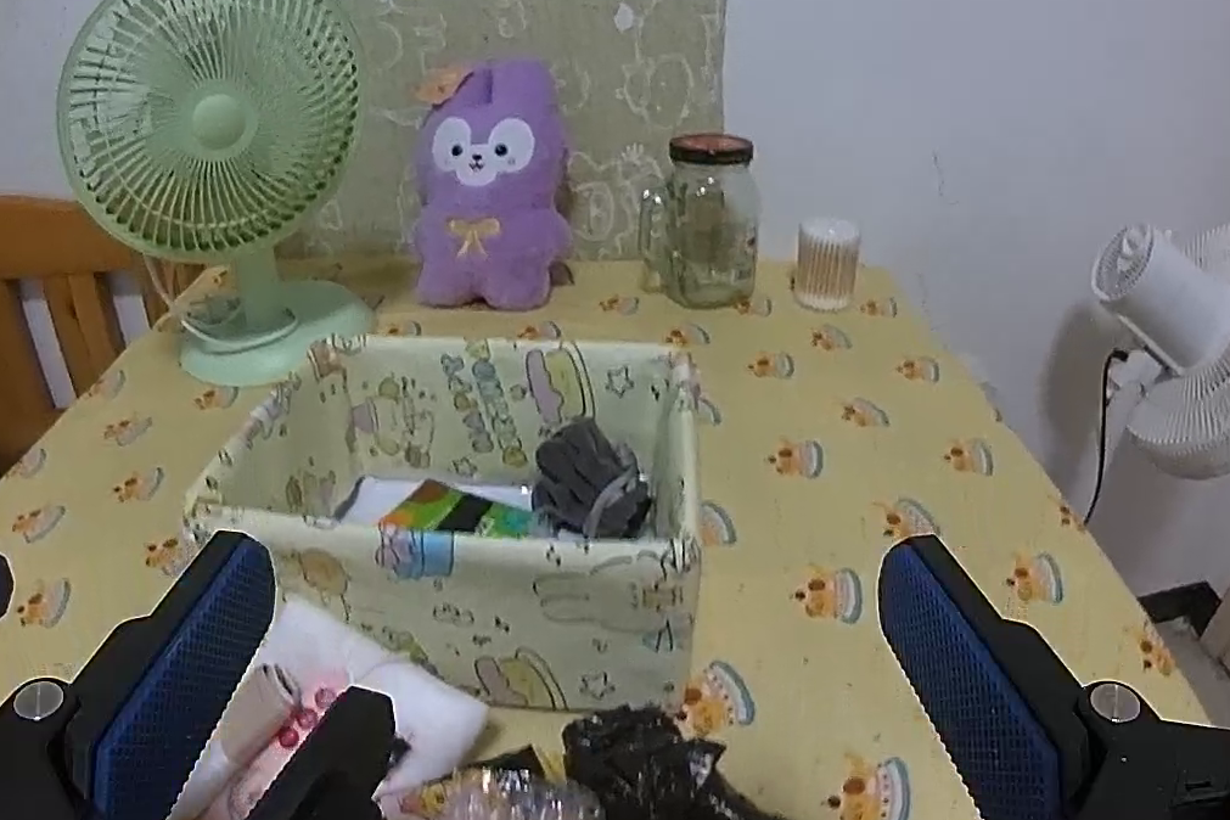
Would the purple plush have to shift right in the image to move horizontally toward the green desk fan at (217, 141)?
No.

Suppose the picture is rotated 270 degrees counterclockwise. Is the cotton-swab tub at (827, 263) then in the bottom or top half?
Bottom.

To set a cup down right next to the white floor fan at (1202, 336), which side of the image should it go on, left or right?
Right.

Looking from the camera, where would a wedge on the purple plush stop it from drifting sideways into the green desk fan at (217, 141), right or left?
Left.

Should a rope on the white floor fan at (1202, 336) be pulled leftwards to centre it in the frame?
Yes.

